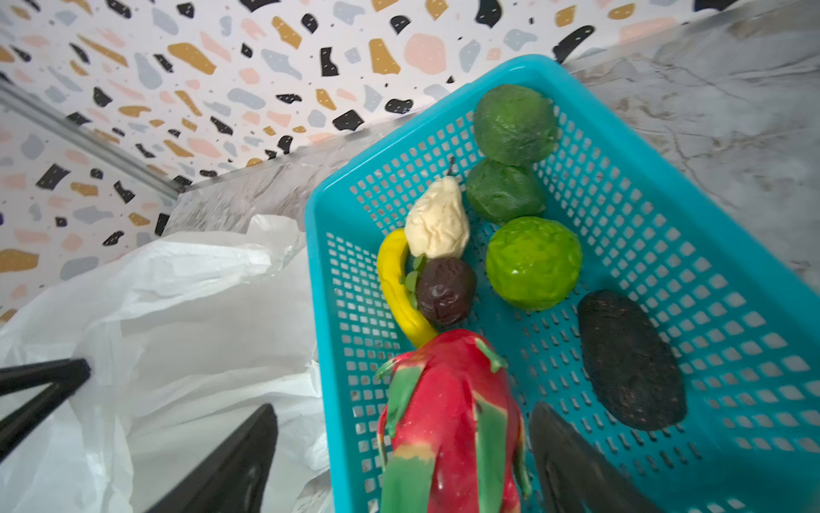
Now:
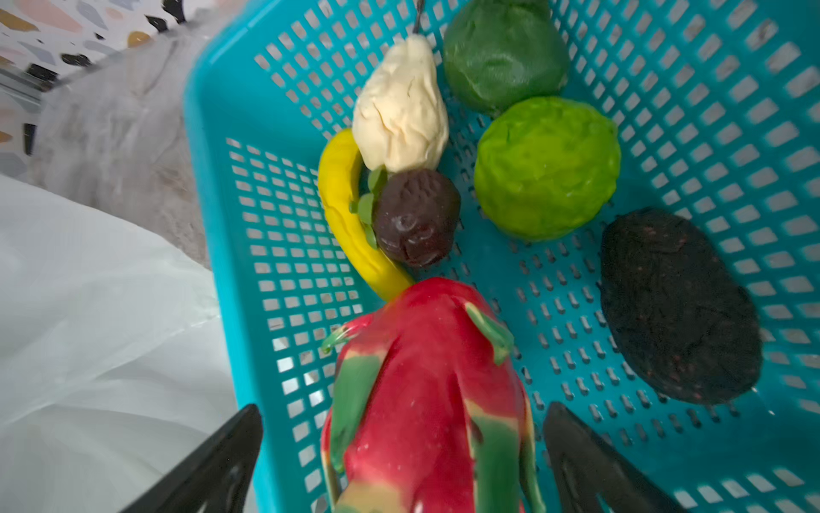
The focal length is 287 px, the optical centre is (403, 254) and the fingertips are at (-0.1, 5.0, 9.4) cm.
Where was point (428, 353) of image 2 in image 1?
[451, 368]
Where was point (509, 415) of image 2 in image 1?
[501, 405]
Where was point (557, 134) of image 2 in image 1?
[534, 239]
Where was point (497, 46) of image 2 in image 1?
[499, 187]
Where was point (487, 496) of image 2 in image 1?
[484, 444]
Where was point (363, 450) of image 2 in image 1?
[407, 425]
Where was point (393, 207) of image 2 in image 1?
[431, 280]
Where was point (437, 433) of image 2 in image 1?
[455, 413]
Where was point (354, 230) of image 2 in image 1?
[401, 296]
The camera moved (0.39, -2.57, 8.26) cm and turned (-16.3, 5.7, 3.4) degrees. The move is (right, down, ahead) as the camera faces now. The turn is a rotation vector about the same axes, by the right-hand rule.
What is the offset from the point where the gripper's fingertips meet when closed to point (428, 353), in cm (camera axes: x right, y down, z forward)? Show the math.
In image 1: (451, 368)
Lens distortion: small
Corrected for the turn = (451, 368) rotated by (16.3, -5.7, -3.4) degrees = (424, 278)
Disparity in y = 278 − 353 = -75 px
Pixels from centre = 278 − 254 = 24 px
Depth = (focal length × move down − pixels from centre × move ahead) ÷ disparity = (287 × (-2.57) − 24 × 8.26) ÷ (-75) = (-737.59 − 198.24) ÷ (-75) = -935.83 ÷ (-75) = 12.5 cm
Right of the camera ≈ 1.1 cm
Down from the camera ≈ 4.1 cm
Offset = (right, down, depth) − fingertips = (1.1, 4.1, 12.5) − (-0.1, 5.0, 9.4) = (1.2, -0.9, 3.1) cm
Would the fingertips close on that exact spot? no
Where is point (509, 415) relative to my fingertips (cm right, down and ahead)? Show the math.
In image 1: (501, 405)
Lens distortion: small
Corrected for the turn = (501, 405) rotated by (16.3, -5.7, -3.4) degrees = (468, 305)
Disparity in y = 305 − 415 = -110 px
Pixels from centre = 305 − 254 = 51 px
Depth = (focal length × move down − pixels from centre × move ahead) ÷ disparity = (287 × (-2.57) − 51 × 8.26) ÷ (-110) = (-737.59 − 421.26) ÷ (-110) = -1158.85 ÷ (-110) = 10.5 cm
Right of the camera ≈ 3.9 cm
Down from the camera ≈ 5.5 cm
Offset = (right, down, depth) − fingertips = (3.9, 5.5, 10.5) − (-0.1, 5.0, 9.4) = (4.0, 0.5, 1.1) cm
Would the fingertips close on that exact spot? maybe
